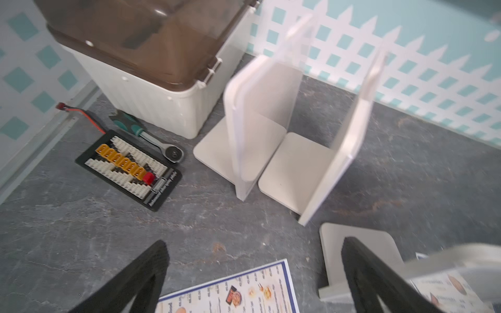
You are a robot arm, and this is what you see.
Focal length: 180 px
Query: How much space is there between your fingertips and the menu located at (258, 290)? I need it in inches. Roughly is fine. Just the number.
Result: 8
Query: How much space is there between your fingertips and the brown lid? I need it in inches. Roughly is fine. Just the number.
Result: 7
